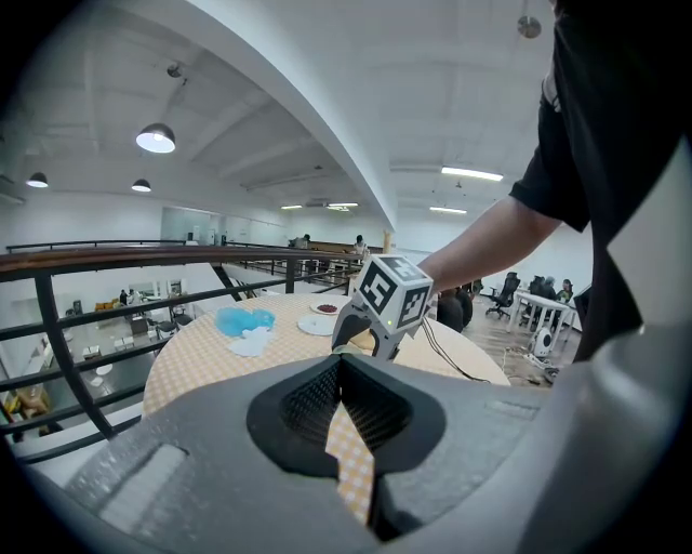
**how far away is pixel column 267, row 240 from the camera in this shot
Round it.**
631 centimeters

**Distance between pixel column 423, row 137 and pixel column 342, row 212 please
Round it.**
420 centimeters

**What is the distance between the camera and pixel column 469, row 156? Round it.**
262 centimeters

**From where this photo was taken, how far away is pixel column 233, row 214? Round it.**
540 centimeters

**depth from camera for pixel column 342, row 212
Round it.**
642 centimeters

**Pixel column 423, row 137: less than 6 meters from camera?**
yes

